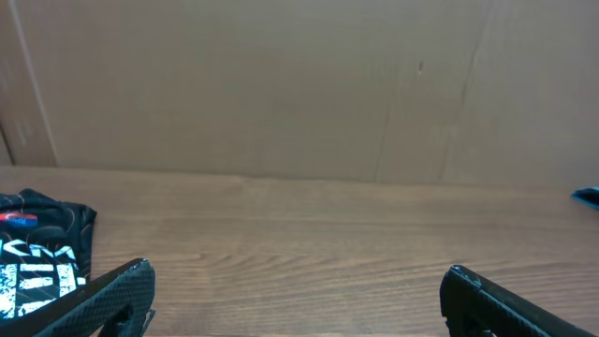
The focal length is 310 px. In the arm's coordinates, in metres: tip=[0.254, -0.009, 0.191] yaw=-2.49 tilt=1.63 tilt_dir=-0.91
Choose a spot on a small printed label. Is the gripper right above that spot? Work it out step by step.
Small printed label: pixel (20, 220)
Going straight down, the gripper lands: below the picture
Gap right in the picture ~ -0.295 m
Gap up in the picture ~ 0.204 m
Picture right, in the arm's axes = (cos(yaw), sin(yaw)) = (cos(-2.49), sin(-2.49)) = (-0.795, -0.606)
Picture up, in the arm's axes = (-sin(yaw), cos(yaw)) = (0.606, -0.795)
Move = gap right * picture right + gap up * picture up = -0.295 * (-0.795, -0.606) + 0.204 * (0.606, -0.795) = (0.358, 0.017) m
Target = tip + move = (0.254, -0.009) + (0.358, 0.017) = (0.612, 0.008) m
Length of the move = sqrt(0.358**2 + 0.017**2) = 0.358 m
Lined up (within 0.02 m)? 0.358 >= 0.02, so no
